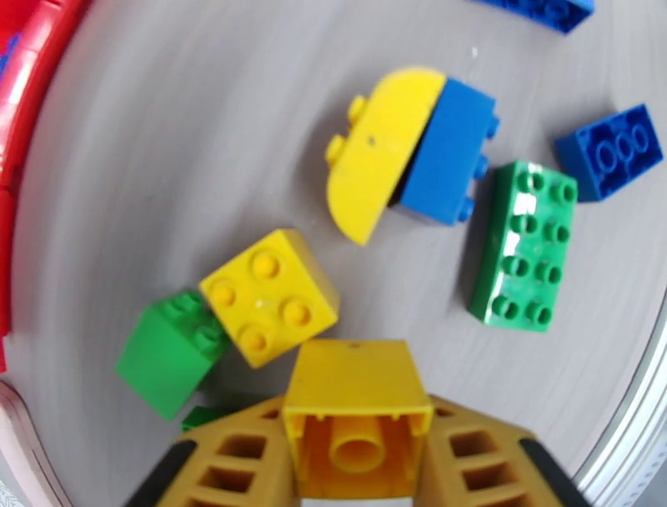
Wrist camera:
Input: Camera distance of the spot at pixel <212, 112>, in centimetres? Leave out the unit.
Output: 13
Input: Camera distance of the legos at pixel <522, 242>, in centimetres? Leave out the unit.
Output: 12
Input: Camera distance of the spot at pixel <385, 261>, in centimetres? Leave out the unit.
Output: 14
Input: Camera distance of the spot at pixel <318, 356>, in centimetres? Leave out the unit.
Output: 9
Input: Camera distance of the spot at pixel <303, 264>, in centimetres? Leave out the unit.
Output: 10
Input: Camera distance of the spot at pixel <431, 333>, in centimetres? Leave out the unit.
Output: 14
